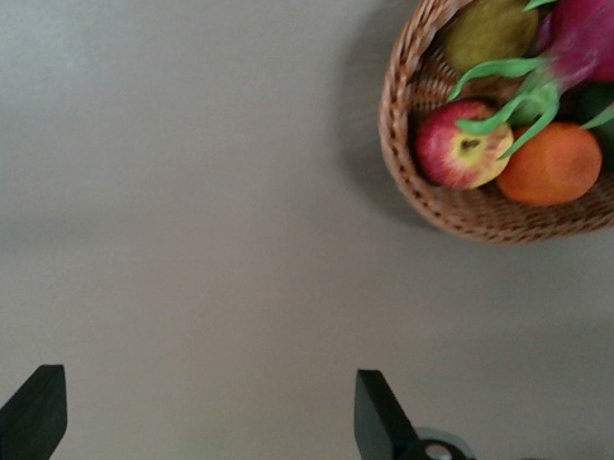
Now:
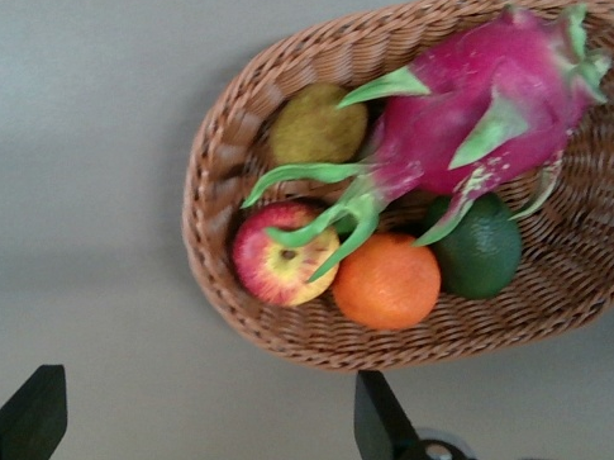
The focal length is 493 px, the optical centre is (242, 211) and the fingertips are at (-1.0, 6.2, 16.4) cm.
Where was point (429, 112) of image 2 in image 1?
out of view
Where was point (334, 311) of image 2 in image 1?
[496, 195]
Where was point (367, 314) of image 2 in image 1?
[537, 192]
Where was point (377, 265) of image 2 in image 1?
[548, 148]
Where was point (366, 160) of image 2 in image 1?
[544, 55]
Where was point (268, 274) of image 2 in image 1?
[454, 161]
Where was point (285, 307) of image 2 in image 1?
[465, 189]
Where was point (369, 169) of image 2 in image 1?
[549, 62]
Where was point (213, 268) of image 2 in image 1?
[404, 159]
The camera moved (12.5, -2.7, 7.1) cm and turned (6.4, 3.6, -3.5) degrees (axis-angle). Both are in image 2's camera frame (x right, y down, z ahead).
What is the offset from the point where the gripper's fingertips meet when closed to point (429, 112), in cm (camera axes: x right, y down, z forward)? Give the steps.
Same point in image 1: out of view, so can't triangulate
Depth by eye ≈ 28.0 cm
Right of the camera = (x - centre x) · depth / focal length = (429 - 242) · 28.0 / 493 = 10.6 cm
Down from the camera = (y - centre y) · depth / focal length = (112 - 211) · 28.0 / 493 = -5.6 cm
Offset = (right, down, depth) - fingertips = (10.6, -5.6, 28.0) - (-1.0, 6.2, 16.4) = (11.6, -11.8, 11.6) cm
Between the fingers? no
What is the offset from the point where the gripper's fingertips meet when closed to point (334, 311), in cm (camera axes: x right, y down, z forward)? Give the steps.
Same point in image 1: (496, 195)
Lens distortion: small
Corrected for the turn = (496, 195) rotated by (-6.4, -3.6, 3.5) degrees = (458, 264)
Parallax in x = 458 - 334 = 124 px
Pixels from centre = 458 - 242 = 216 px
Depth = (focal length · move right - pixels from centre · move ahead) / parallax = (493 · 12.5 - 216 · 7.1) / 124 = (6162.5 - 1533.6) / 124 = 4628.9 / 124 = 37.3 cm
Right of the camera ≈ 7.1 cm
Down from the camera ≈ 7.5 cm
Offset = (right, down, depth) - fingertips = (7.1, 7.5, 37.3) - (-1.0, 6.2, 16.4) = (8.1, 1.3, 20.9) cm
Between the fingers? no
